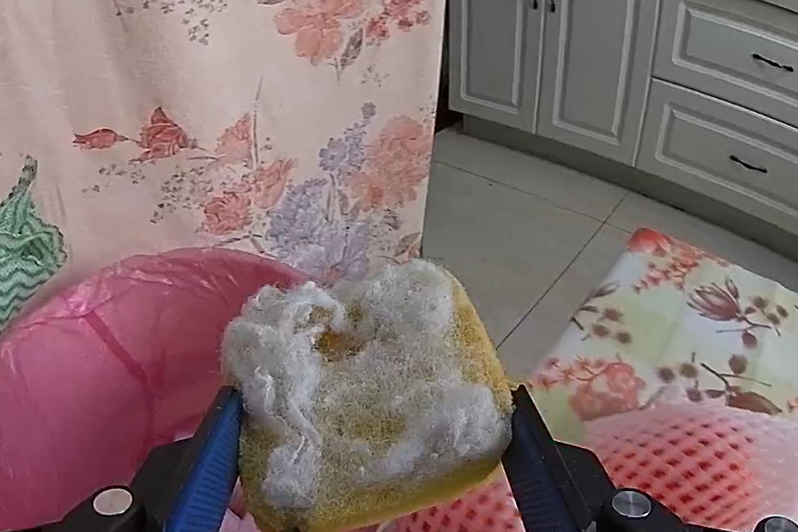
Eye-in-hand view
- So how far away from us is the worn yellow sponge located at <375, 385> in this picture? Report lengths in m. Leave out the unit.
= 0.112
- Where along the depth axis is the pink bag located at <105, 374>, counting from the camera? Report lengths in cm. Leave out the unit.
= 35.0
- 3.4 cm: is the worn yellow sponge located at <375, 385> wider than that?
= yep
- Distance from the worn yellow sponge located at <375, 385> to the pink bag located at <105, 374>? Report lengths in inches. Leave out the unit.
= 12.3
